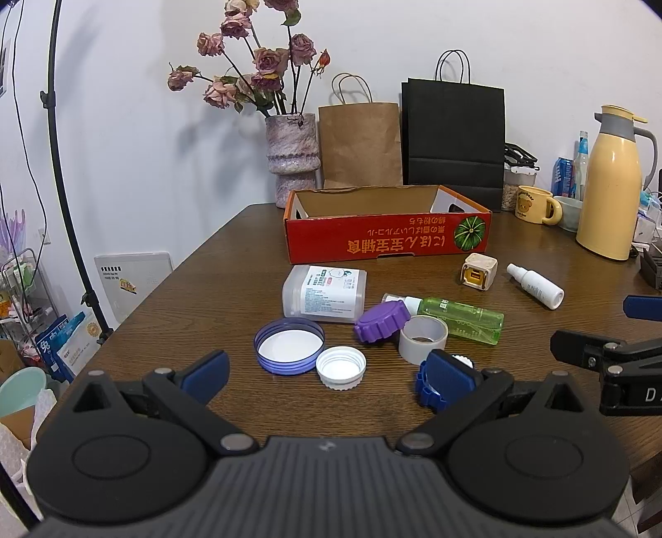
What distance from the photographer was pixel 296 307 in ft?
1.032

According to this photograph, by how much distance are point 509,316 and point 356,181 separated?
55.0cm

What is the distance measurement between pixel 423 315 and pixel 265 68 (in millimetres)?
572

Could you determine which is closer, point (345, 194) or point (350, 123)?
point (345, 194)

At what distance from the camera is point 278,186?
76.1 centimetres

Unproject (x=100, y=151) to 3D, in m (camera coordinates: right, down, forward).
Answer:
(-0.834, -0.455, 0.831)

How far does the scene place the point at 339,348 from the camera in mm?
268

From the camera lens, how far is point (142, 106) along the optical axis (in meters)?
0.760

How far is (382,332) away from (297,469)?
22.4 centimetres

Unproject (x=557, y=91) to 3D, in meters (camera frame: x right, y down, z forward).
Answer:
(0.698, -0.563, 0.618)

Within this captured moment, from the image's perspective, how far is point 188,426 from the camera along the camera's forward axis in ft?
0.204

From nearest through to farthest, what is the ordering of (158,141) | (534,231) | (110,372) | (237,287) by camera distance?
(110,372) < (237,287) < (534,231) < (158,141)

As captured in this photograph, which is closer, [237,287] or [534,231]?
[237,287]

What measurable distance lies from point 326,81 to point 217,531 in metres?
0.879

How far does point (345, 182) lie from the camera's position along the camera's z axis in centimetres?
77.4

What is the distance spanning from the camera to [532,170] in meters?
0.650

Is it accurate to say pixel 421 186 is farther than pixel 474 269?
Yes

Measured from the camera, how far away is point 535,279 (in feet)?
1.103

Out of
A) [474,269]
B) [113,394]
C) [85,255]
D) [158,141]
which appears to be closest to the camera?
[113,394]

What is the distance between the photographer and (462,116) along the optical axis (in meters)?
0.622

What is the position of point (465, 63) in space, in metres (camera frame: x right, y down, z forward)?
(0.375, -0.585, 0.639)

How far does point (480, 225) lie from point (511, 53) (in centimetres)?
64.2

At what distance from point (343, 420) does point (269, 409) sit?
5.9 cm
